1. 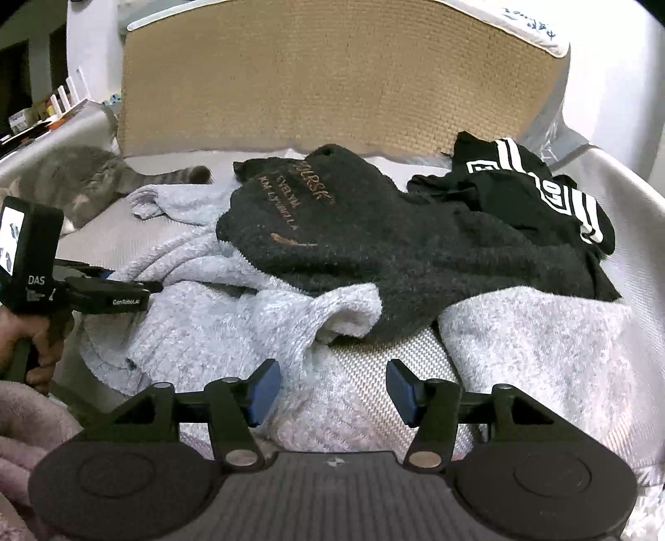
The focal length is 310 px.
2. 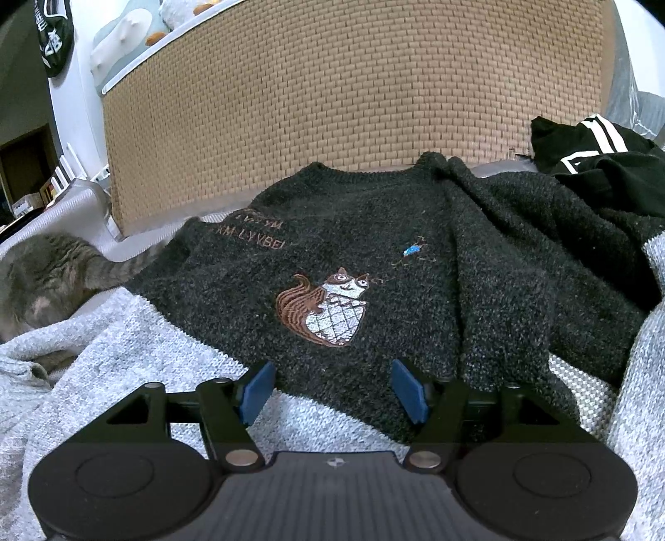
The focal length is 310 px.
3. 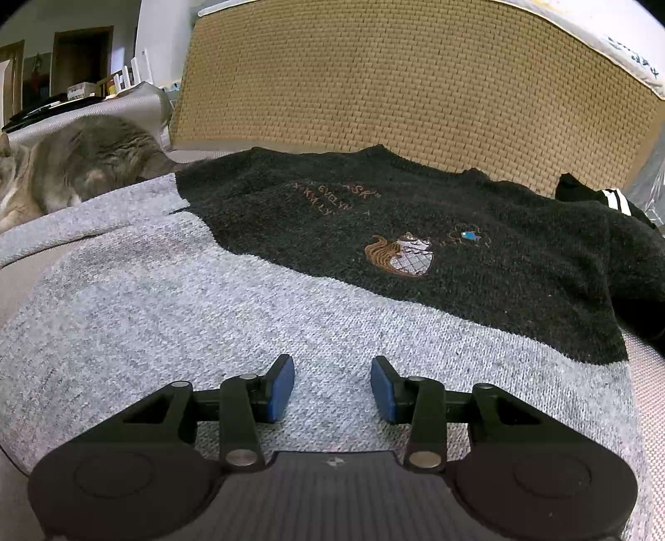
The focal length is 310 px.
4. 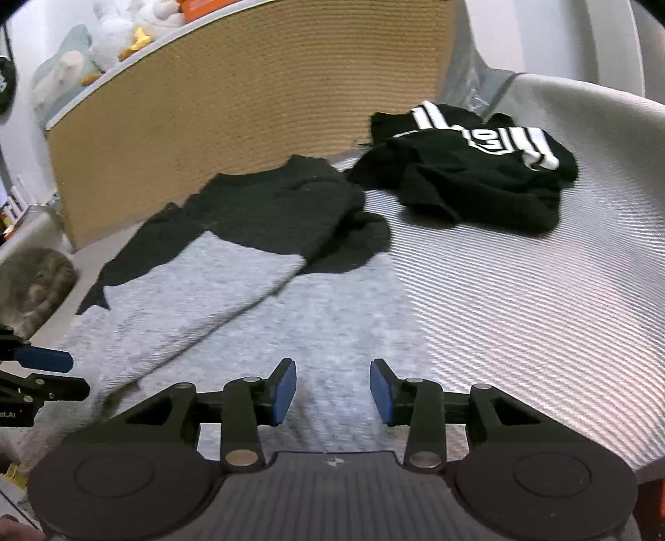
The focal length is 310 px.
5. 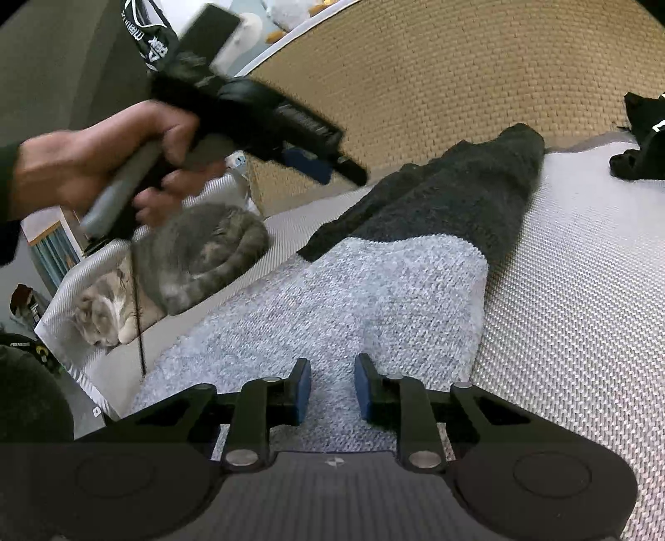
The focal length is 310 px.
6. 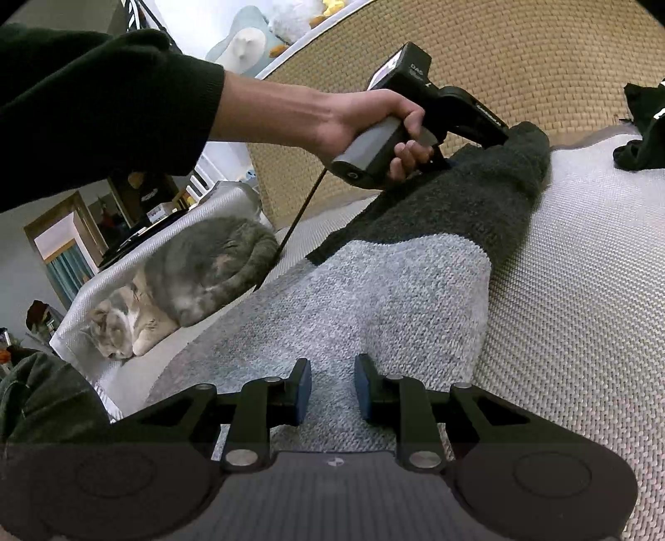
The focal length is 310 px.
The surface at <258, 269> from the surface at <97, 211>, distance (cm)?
400.0

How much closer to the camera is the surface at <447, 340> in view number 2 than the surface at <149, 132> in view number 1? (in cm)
51.7

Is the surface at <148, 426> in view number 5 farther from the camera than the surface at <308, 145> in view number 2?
No

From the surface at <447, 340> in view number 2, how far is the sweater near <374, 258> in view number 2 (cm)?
9.7

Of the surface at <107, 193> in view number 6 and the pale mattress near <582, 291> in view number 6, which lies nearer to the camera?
pale mattress near <582, 291> in view number 6

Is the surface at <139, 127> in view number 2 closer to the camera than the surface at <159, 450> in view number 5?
No

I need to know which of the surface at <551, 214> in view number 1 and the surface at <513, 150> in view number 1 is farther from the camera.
surface at <513, 150> in view number 1

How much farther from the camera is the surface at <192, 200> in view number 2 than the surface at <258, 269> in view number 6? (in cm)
8.3

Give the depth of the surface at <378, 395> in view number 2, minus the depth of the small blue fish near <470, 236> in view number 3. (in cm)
-13.7

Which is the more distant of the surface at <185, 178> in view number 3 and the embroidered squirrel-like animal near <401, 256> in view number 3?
surface at <185, 178> in view number 3

